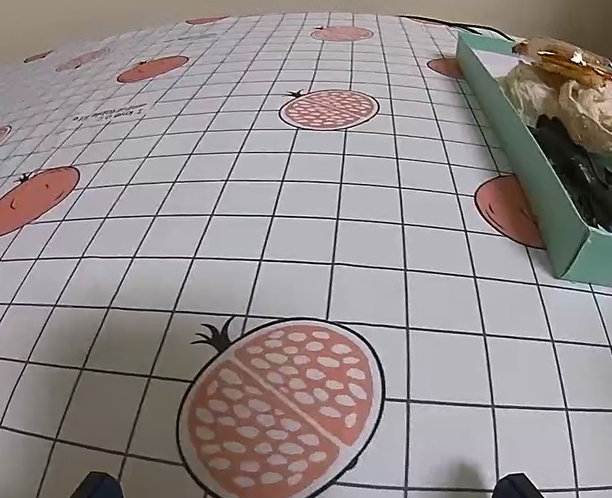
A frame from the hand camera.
Operator: Which one is farther, camera-wise: pixel 140,58 or pixel 385,11?
A: pixel 140,58 B: pixel 385,11
Robot: B
Operator: For pixel 579,349 and pixel 571,113, whose distance to the camera is larger?
A: pixel 571,113 B: pixel 579,349
Robot: A
Operator: Estimate the true distance between pixel 571,113 and pixel 0,439.
A: 0.15 m B: 0.03 m C: 0.31 m D: 0.07 m
Robot: C
Operator: Range to pixel 358,205?
A: 0.21 m B: 0.12 m
Robot: A
Operator: Estimate how far from the lens pixel 0,439 is.
A: 0.08 m B: 0.12 m
Robot: B
Operator: How far does the camera sit from pixel 482,250?
A: 0.12 m B: 0.18 m
Robot: B
Operator: Distance of pixel 385,11 relative to pixel 140,58?
A: 0.35 m B: 0.76 m
Robot: A
